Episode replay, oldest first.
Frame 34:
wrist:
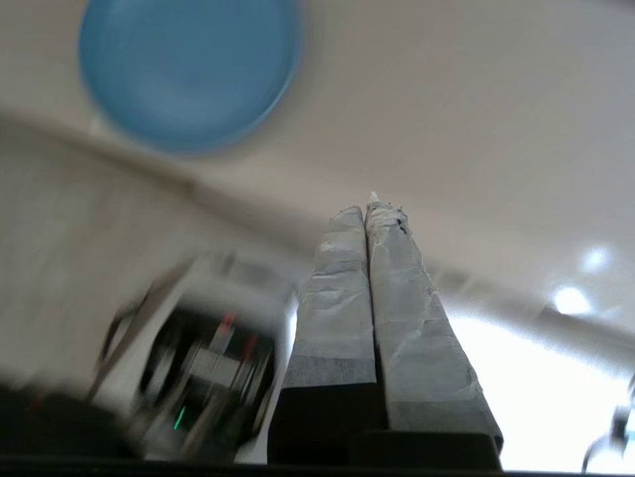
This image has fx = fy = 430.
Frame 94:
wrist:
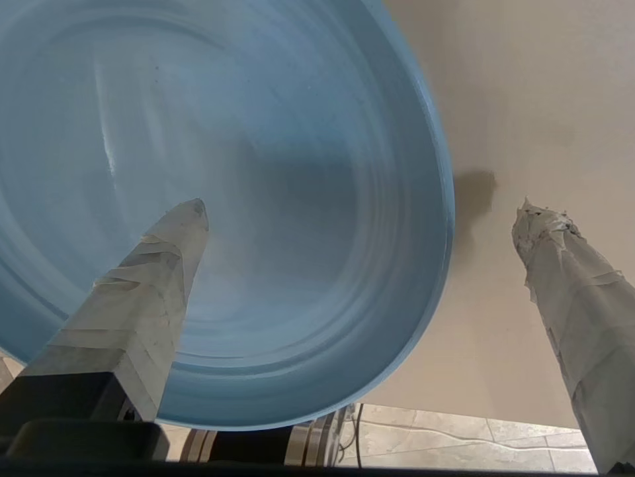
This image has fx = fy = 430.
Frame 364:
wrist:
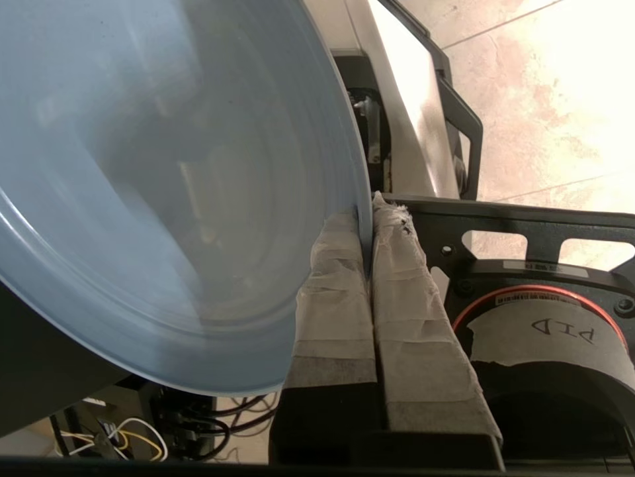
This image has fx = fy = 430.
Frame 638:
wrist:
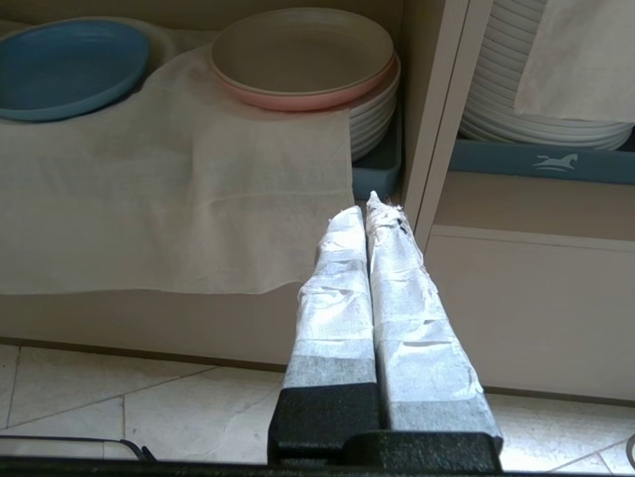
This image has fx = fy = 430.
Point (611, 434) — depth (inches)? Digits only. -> 26
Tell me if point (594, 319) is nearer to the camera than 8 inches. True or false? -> false
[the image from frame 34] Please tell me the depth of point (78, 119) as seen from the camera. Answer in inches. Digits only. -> 15
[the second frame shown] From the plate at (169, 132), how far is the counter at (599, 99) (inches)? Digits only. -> 5
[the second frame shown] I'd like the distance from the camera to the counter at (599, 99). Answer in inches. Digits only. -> 4
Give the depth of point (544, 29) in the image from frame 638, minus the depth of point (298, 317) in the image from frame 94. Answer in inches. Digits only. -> 7
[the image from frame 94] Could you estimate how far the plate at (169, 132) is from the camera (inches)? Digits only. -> 6
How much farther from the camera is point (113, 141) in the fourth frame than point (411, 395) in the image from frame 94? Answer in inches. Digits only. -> 10
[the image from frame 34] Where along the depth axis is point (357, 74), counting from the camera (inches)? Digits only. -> 14
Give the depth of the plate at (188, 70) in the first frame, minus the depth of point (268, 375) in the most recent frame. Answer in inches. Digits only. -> -14
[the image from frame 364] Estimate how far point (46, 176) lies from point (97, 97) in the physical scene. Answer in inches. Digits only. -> 2
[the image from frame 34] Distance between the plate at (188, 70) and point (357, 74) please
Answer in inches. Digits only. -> 6
